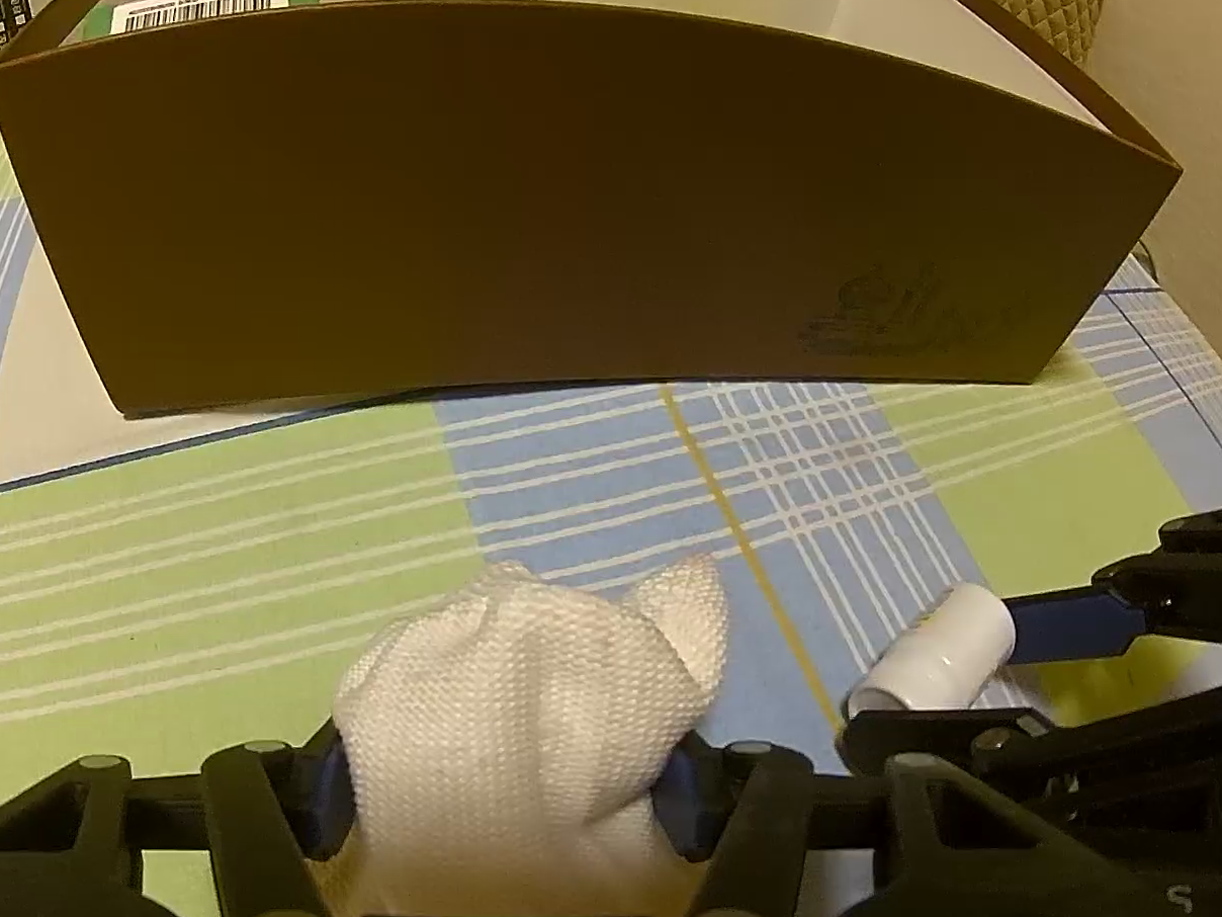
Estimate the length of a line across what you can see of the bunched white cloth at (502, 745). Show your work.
Real span ≈ 5.4 cm
Edge pixels: (345, 751), (681, 740)
Span in pixels = √((681 - 345)² + (751 - 740)²) = 336 px
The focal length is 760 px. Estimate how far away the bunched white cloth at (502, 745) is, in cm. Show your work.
Distance = focal length × real span / span in pixels = 760 × 5.4 / 336 = 12.2 cm
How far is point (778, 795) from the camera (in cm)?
8.8
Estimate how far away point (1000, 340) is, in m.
0.224
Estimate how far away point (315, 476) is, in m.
0.203
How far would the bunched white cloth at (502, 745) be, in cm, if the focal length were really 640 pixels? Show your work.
Distance = focal length × real span / span in pixels = 640 × 5.4 / 336 = 10.3 cm
